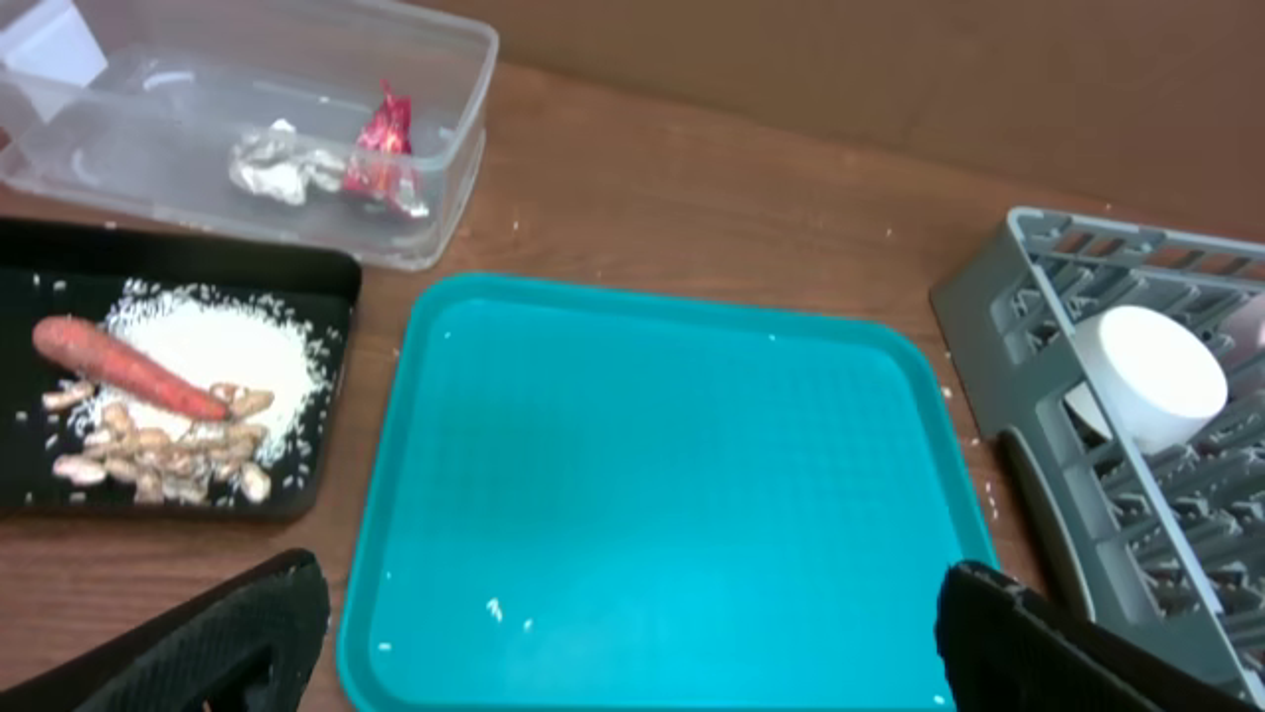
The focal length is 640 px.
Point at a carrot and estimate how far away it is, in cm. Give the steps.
Pixel: (68, 337)
Edge pixels: (38, 325), (226, 419)
Apparent span = √((226 − 38)² + (419 − 325)²) = 210 px
Actual span ≈ 11.9 cm
Depth = focal length × actual span ÷ apparent span = 640 × 11.9 ÷ 210 = 36.3 cm
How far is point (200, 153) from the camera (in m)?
0.412
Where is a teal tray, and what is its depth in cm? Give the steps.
Pixel: (674, 521)
Edge pixels: (370, 493), (971, 493)
Apparent span = 971 − 370 = 601 px
Actual span ≈ 40.9 cm
Depth = focal length × actual span ÷ apparent span = 640 × 40.9 ÷ 601 = 43.6 cm
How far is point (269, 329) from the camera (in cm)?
43.1
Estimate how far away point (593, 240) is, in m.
0.550
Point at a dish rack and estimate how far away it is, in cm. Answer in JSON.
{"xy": [1149, 523], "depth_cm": 38.3}
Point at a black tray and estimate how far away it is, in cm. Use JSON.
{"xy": [82, 256], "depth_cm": 41.9}
